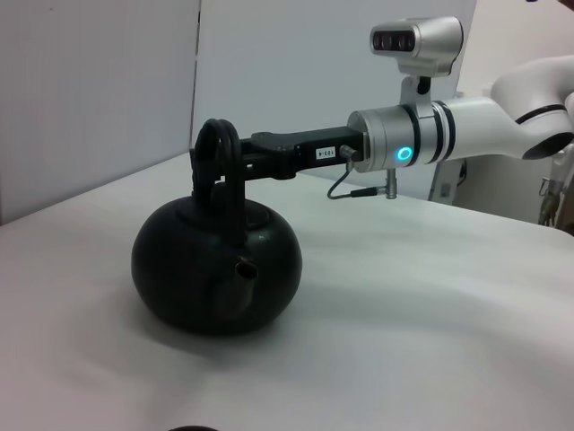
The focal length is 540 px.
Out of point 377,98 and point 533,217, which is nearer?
point 377,98

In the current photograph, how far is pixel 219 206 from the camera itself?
15.67 inches

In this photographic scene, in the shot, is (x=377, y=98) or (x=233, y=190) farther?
(x=377, y=98)

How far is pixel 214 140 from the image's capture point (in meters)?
0.395

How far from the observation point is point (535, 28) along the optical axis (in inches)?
77.60

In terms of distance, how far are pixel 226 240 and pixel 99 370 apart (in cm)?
11.8

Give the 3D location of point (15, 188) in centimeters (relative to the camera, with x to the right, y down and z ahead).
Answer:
(-26.8, -3.0, 55.9)

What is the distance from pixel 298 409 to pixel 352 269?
0.226m

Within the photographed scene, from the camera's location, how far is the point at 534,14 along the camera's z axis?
77.26 inches

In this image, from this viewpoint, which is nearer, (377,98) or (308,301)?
(308,301)

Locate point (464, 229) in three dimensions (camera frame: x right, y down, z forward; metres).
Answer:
(0.238, 0.015, 0.714)

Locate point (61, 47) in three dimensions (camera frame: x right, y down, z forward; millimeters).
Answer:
(-227, -176, 570)

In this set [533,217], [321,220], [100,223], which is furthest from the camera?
[533,217]

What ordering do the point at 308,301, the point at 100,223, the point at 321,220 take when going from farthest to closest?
1. the point at 321,220
2. the point at 100,223
3. the point at 308,301

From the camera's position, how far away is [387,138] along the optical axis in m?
0.468

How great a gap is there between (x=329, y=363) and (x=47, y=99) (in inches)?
15.64

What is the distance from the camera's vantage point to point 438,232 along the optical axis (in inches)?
27.34

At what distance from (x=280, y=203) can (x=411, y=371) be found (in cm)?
35.5

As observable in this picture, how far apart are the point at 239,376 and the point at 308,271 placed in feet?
0.599

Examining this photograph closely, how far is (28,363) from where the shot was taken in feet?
1.179

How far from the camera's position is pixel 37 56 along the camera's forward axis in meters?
0.542

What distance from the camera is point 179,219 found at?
397 mm

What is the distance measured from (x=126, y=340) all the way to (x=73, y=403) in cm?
7.0
